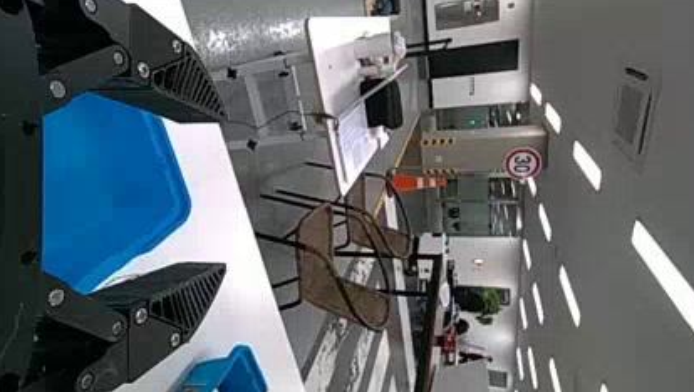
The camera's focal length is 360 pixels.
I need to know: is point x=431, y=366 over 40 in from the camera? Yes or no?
yes
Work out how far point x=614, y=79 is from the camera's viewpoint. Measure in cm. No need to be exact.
It's about 405 cm away.
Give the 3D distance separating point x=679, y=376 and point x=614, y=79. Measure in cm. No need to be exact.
Estimated: 302 cm.
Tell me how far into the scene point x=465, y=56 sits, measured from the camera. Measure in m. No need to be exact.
It's roughly 8.87 m from the lens.
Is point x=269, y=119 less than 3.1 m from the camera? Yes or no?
yes
